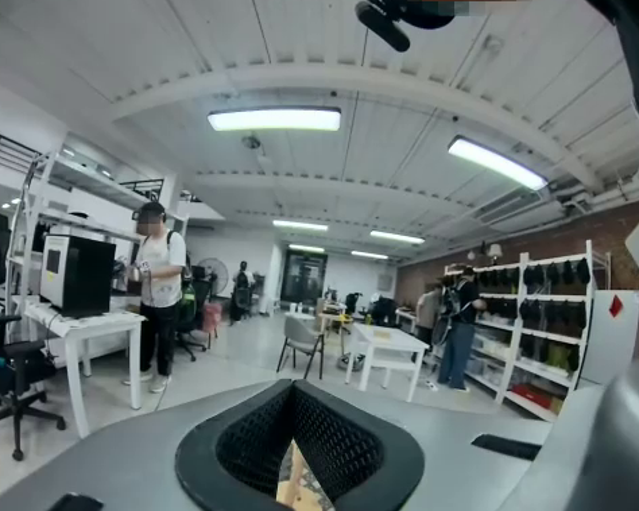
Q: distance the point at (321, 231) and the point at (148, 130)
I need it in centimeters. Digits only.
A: 401.8
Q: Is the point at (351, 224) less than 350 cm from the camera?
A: nope
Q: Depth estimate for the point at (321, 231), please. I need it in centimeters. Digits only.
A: 510.2
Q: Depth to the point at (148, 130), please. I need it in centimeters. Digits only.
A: 192.5
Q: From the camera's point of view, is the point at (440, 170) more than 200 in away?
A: nope
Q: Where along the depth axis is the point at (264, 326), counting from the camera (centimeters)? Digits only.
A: 428.5
